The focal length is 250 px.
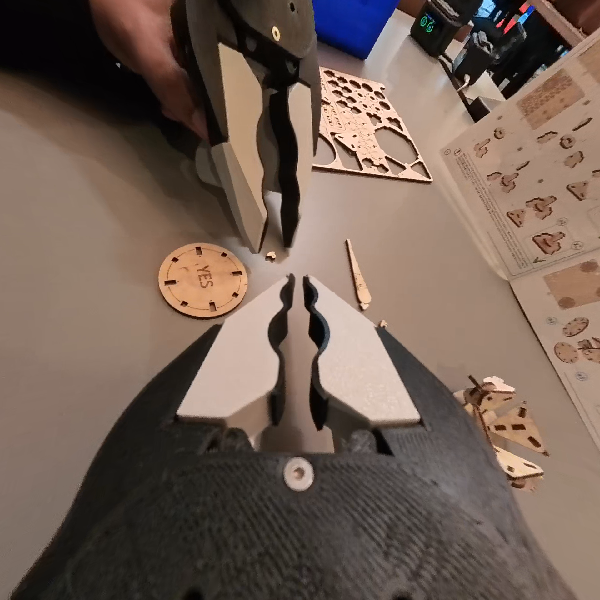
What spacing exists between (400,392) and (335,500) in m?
0.034

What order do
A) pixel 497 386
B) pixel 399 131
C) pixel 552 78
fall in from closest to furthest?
1. pixel 497 386
2. pixel 552 78
3. pixel 399 131

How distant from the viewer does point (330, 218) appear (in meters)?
0.224

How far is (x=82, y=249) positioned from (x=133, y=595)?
0.165 meters

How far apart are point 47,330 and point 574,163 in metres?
0.421

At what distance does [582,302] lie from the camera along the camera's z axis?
0.232m

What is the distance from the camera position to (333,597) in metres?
0.037

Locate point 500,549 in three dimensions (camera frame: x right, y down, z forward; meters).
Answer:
(0.033, 0.040, 0.041)

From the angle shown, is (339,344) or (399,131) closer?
(339,344)

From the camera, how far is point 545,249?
25.2 cm

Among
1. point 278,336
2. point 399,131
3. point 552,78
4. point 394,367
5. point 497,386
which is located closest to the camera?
point 394,367

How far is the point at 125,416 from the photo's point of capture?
64mm

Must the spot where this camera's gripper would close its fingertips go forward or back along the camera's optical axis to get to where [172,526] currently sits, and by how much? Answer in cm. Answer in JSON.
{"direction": "back", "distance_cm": 11.0}

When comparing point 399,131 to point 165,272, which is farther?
point 399,131

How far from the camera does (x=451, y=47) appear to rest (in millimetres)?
570

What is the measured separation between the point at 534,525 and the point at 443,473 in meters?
0.209

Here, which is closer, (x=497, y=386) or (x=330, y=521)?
(x=330, y=521)

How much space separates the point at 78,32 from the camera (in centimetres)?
15.6

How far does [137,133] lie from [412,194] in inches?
10.48

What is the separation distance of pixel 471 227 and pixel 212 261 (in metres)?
0.296

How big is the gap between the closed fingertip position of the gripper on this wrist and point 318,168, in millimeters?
146

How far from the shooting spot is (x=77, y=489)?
0.349 feet

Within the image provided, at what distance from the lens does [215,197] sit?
0.191 meters

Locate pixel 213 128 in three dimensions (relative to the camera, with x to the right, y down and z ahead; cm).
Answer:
(-4.3, -8.6, 12.7)

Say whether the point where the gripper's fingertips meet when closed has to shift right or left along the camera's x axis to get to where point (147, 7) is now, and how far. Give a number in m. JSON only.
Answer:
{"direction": "left", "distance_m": 0.081}

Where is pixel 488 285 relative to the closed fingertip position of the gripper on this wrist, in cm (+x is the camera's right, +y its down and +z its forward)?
(19.7, -0.1, 11.0)

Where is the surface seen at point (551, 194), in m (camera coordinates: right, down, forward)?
(0.246, -0.103, 0.247)
